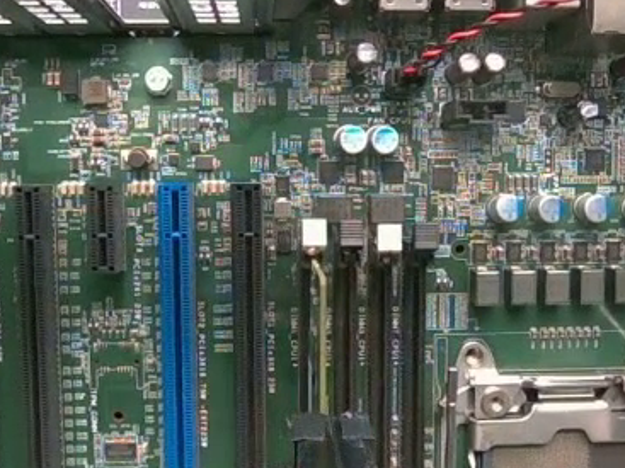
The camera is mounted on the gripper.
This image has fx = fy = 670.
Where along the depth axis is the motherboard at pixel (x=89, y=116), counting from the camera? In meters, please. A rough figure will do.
0.19

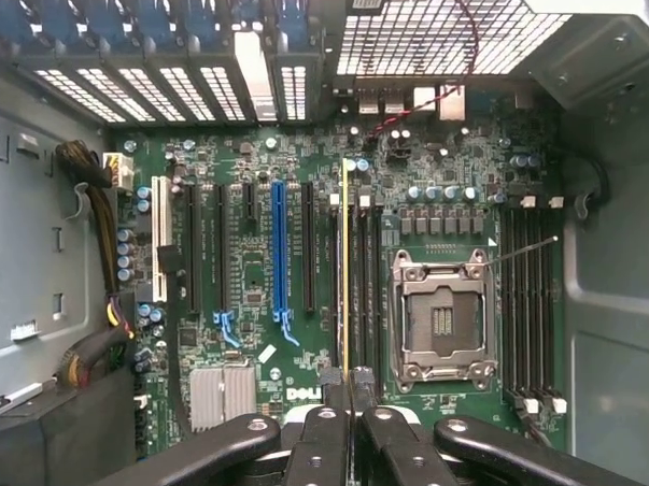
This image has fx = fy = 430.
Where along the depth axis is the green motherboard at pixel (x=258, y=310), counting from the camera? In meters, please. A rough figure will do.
0.31

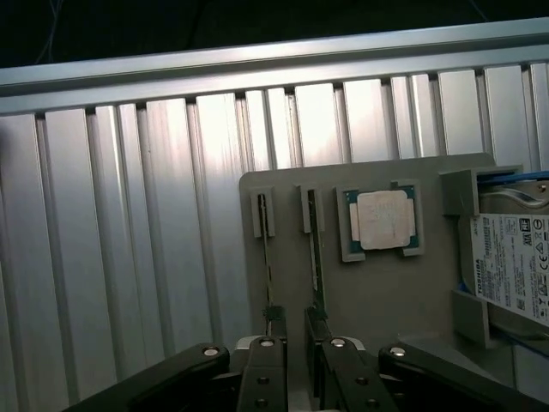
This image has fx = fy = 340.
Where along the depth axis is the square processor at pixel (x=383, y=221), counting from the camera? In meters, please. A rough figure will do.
0.25

